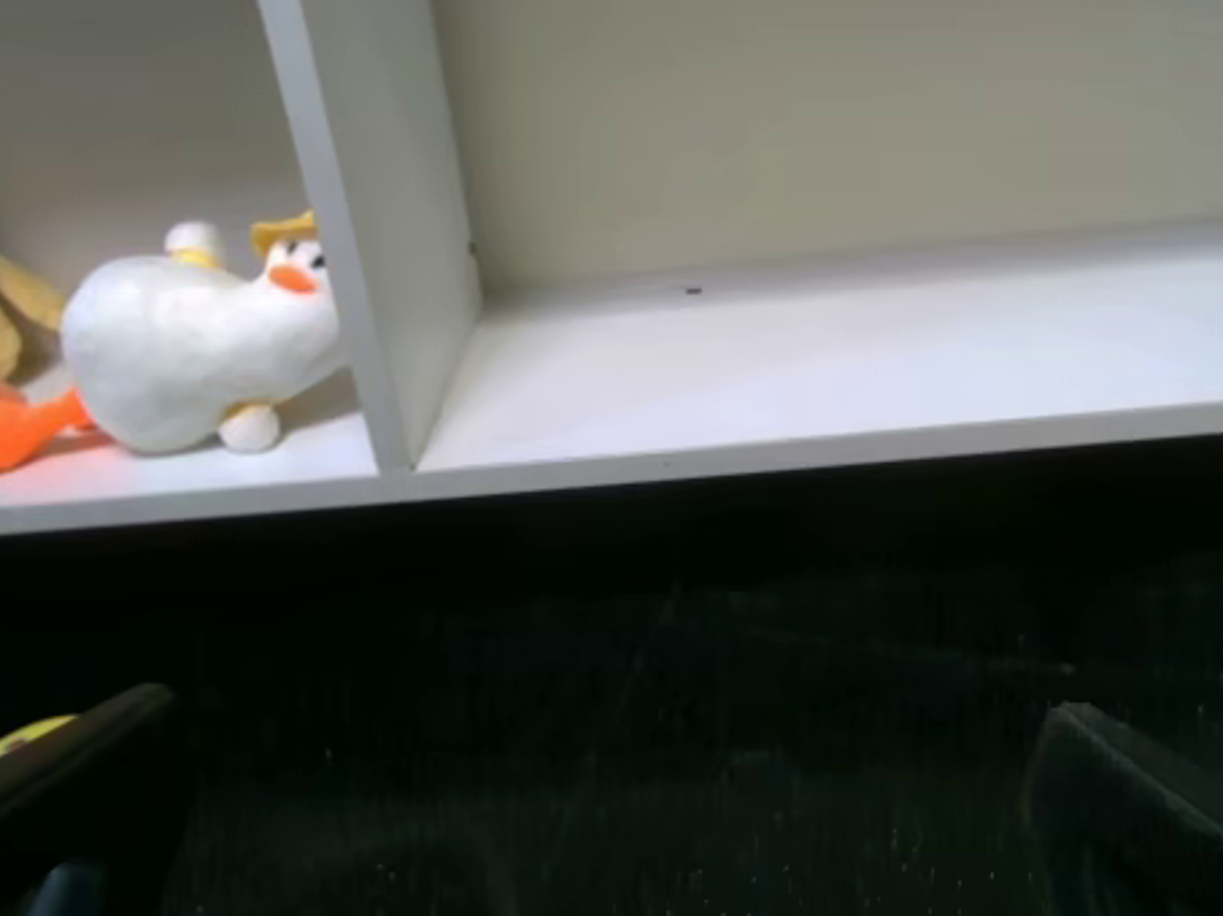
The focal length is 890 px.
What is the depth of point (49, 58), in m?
0.405
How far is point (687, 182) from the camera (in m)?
0.442
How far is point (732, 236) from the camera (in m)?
0.455
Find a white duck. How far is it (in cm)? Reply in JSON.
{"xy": [198, 347], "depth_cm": 31.8}
